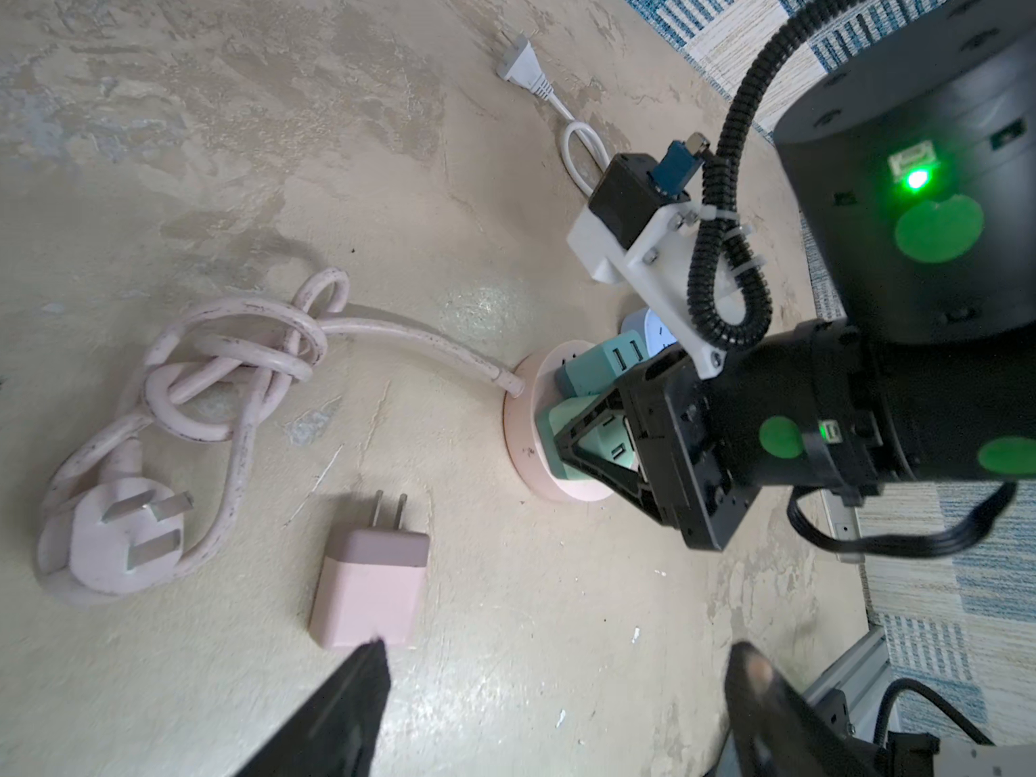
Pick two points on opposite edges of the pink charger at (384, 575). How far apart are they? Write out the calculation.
Physical size ≈ 4.5 cm
Endpoints: (323, 562), (423, 584)
Size in the image = √((423 − 323)² + (584 − 562)²) = 102 px
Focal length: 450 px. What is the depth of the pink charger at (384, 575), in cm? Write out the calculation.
Distance from the camera = focal length × physical size / size in the image = 450 × 4.5 / 102 = 19.9 cm
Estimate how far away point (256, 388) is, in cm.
19.0
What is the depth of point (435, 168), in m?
0.29
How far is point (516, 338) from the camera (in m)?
0.31
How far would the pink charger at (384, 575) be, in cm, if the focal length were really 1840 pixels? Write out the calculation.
Distance from the camera = focal length × physical size / size in the image = 1840 × 4.5 / 102 = 81.2 cm
